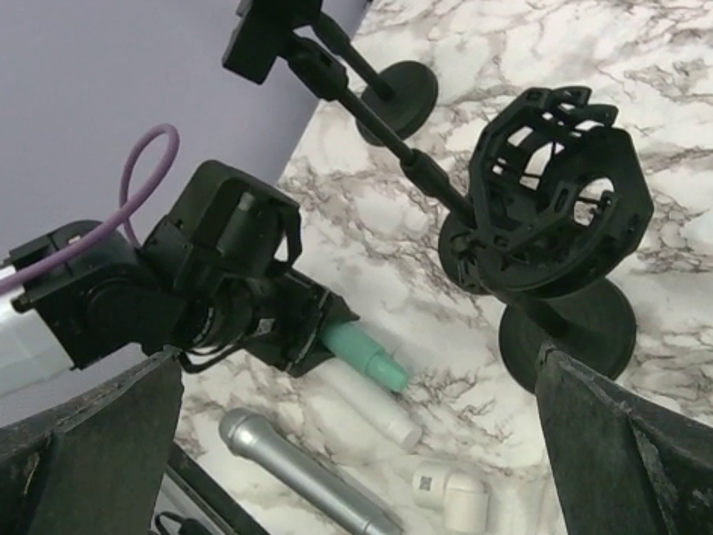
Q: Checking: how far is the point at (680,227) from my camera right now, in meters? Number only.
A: 0.45
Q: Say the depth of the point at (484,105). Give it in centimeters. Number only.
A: 63
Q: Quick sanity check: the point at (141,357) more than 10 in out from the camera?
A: yep
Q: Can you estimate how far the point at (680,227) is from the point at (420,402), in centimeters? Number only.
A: 26
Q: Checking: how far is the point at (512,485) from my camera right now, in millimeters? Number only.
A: 456
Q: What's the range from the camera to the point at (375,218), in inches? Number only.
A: 26
